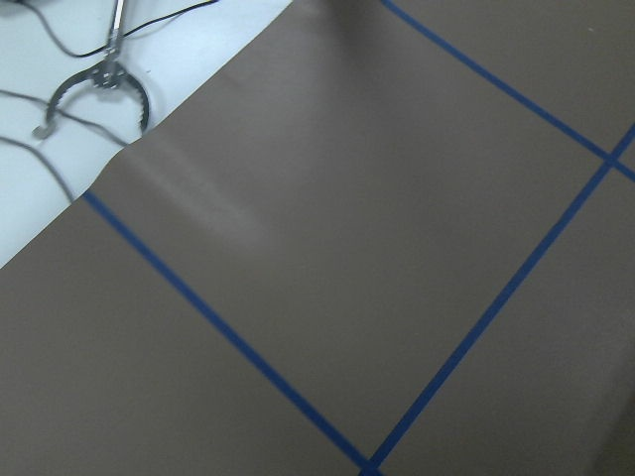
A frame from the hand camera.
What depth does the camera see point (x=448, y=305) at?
46.4 cm
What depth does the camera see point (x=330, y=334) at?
45.7 cm
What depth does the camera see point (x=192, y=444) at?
42.6 cm
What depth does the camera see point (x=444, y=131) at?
51.7 cm
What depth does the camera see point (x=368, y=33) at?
55.2 cm
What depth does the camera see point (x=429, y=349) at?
45.3 cm
